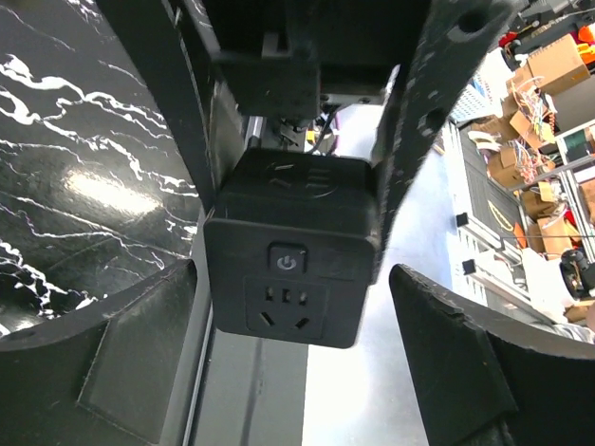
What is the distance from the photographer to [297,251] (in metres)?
0.122

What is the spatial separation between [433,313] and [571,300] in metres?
0.960

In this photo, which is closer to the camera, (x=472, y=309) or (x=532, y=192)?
(x=472, y=309)

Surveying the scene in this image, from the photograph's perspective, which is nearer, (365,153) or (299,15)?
(299,15)

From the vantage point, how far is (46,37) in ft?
1.185

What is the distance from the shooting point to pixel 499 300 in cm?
80.9

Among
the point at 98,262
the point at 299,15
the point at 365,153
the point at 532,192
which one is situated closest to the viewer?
the point at 299,15

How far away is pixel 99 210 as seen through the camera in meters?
0.337

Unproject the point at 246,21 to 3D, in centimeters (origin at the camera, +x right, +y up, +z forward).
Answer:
(-1.8, 7.2, 13.2)

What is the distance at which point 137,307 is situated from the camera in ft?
0.310

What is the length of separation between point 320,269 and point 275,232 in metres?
0.020

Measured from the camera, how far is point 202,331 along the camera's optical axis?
364 mm

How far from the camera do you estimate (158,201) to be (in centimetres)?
37.7

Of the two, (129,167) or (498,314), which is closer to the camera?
(498,314)

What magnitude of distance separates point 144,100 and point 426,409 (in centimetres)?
41.1

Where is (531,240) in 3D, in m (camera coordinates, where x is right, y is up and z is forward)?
(2.162, -0.162, 3.375)

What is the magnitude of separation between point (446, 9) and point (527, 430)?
93mm

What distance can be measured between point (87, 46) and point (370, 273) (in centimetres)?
41.2

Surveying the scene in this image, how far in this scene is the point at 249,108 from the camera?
0.172m

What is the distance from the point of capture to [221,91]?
13.7cm

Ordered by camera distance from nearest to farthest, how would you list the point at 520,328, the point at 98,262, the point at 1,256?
1. the point at 520,328
2. the point at 1,256
3. the point at 98,262

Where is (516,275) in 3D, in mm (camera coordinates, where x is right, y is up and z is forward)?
(527, -127, 880)

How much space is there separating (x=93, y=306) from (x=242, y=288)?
53mm
